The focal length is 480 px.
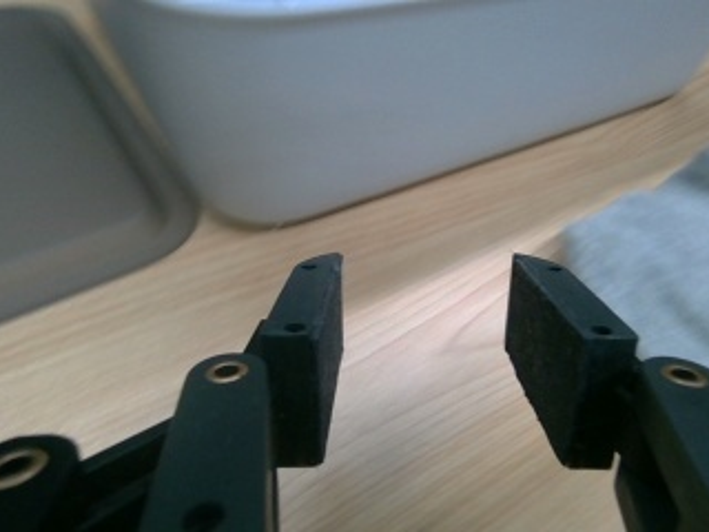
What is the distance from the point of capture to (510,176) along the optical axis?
0.212 meters

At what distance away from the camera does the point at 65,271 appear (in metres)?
0.162

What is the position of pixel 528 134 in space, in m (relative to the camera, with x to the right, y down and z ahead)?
(0.080, -0.061, 0.217)

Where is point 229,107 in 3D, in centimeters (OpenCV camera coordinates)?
(-3.5, -4.5, 13.8)

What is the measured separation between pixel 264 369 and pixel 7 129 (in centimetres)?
20.3

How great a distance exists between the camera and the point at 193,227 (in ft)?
0.586

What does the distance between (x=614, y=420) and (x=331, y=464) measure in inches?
3.01

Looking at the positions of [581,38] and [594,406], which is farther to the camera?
[581,38]

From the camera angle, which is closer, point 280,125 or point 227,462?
point 227,462

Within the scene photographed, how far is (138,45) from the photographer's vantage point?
13.6 centimetres

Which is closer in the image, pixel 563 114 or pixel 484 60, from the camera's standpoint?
pixel 484 60

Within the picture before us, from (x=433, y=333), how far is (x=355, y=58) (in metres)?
0.087

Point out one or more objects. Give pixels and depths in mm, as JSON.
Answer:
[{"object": "white tray", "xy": [410, 100], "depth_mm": 164}]

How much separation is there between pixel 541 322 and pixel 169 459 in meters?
0.063

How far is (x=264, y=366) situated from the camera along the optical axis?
71 millimetres

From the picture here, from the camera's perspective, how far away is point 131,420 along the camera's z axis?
0.429ft

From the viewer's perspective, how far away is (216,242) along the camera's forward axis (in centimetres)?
17.5

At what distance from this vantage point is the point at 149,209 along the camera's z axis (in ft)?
0.596
